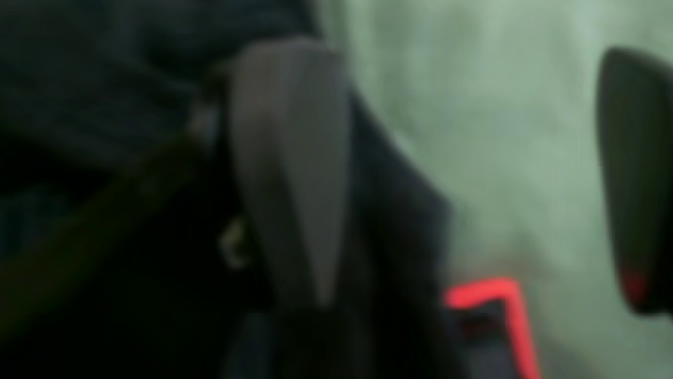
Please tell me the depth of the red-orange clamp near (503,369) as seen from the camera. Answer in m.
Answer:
~0.156 m
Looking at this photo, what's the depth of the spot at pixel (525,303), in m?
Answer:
~0.174 m
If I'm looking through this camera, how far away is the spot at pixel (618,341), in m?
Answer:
~0.171 m
